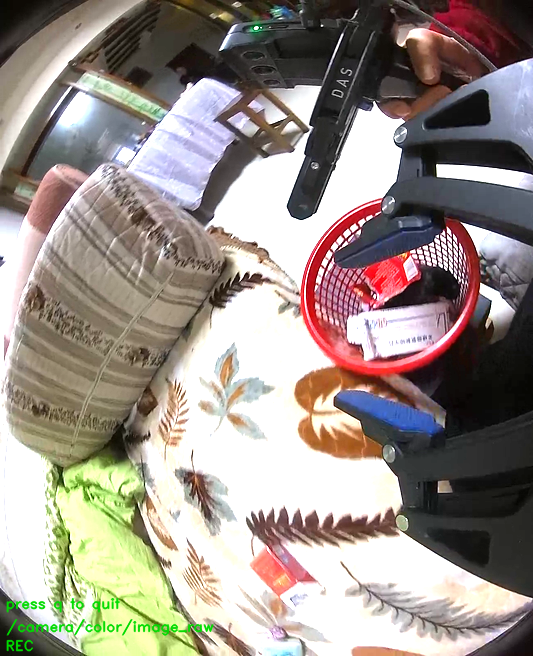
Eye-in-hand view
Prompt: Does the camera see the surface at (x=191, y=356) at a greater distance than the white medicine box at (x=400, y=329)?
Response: yes

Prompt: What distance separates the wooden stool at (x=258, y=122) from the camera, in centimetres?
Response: 116.8 cm

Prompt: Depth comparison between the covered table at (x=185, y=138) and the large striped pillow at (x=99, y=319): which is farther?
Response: the covered table

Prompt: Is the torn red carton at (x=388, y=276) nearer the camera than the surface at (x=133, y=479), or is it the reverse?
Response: the torn red carton at (x=388, y=276)

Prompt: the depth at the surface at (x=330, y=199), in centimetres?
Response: 96.8 cm

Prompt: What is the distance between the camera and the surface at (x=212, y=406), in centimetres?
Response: 38.0 cm

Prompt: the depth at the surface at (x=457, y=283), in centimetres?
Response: 25.2 cm

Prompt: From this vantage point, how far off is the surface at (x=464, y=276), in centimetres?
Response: 21.2 cm

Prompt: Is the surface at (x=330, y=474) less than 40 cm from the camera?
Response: yes

